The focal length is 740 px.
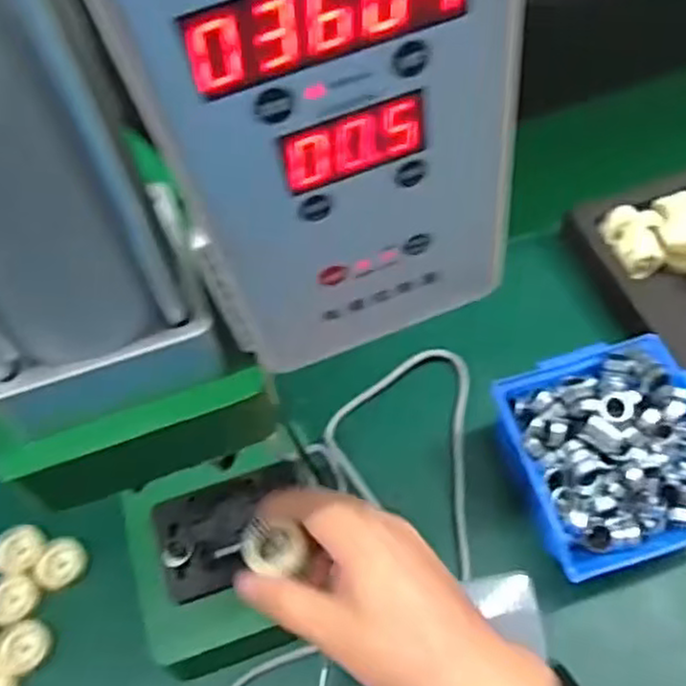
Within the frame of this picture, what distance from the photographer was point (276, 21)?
162 millimetres

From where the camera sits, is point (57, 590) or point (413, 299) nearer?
point (413, 299)

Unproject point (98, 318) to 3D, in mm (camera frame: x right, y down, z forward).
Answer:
(-75, -7, 237)

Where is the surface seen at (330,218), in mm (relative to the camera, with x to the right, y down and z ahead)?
(-3, -35, 214)

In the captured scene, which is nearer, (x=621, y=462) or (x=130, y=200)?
(x=130, y=200)

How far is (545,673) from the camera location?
33.0 centimetres

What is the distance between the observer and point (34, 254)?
0.213 metres

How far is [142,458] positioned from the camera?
10.64 inches

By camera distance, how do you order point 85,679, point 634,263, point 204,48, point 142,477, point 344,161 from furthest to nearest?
point 634,263 → point 85,679 → point 142,477 → point 344,161 → point 204,48

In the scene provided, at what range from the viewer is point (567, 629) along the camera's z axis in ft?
1.460

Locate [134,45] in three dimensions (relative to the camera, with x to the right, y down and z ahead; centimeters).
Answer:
(-4.1, -5.8, 15.5)

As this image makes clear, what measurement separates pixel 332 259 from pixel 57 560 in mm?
369

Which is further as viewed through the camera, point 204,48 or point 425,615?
point 425,615

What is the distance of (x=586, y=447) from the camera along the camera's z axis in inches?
17.73

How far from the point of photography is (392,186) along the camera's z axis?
211 millimetres

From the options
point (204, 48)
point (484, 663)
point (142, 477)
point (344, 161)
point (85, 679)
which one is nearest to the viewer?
point (204, 48)

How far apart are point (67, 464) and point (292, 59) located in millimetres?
157

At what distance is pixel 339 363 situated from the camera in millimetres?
595

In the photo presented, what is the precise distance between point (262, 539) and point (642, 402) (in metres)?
0.251

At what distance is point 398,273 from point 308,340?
3.8 cm

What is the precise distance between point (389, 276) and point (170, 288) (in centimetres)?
7.0

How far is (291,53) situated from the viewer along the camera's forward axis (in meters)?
0.168

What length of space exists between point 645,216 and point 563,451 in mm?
237
